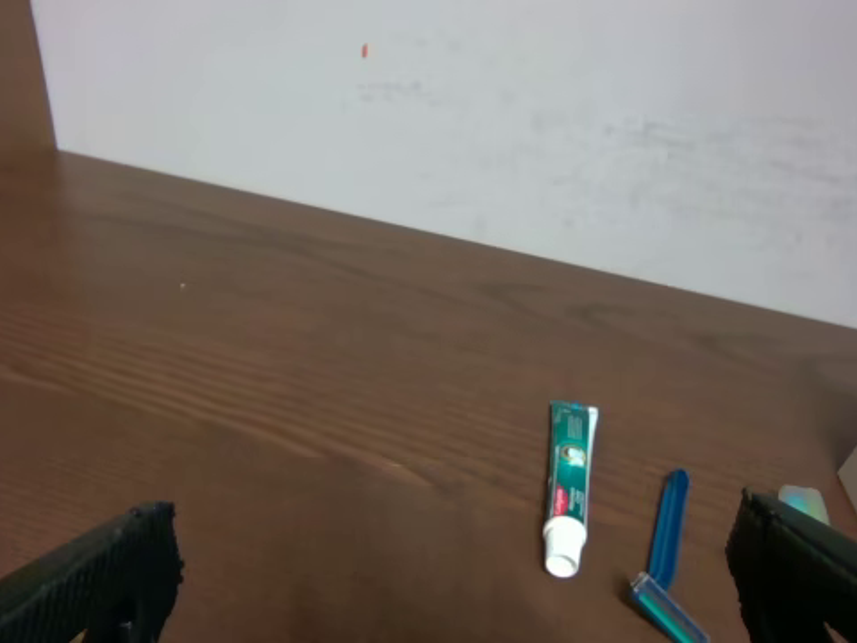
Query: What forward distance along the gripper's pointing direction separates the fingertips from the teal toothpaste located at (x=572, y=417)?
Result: roughly 0.237 m
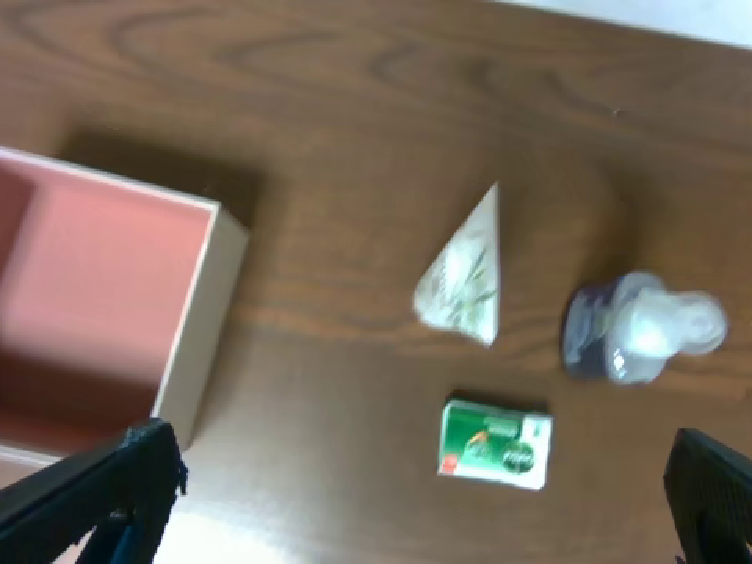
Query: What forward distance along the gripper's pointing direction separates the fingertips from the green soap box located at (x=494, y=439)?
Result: roughly 0.245 m
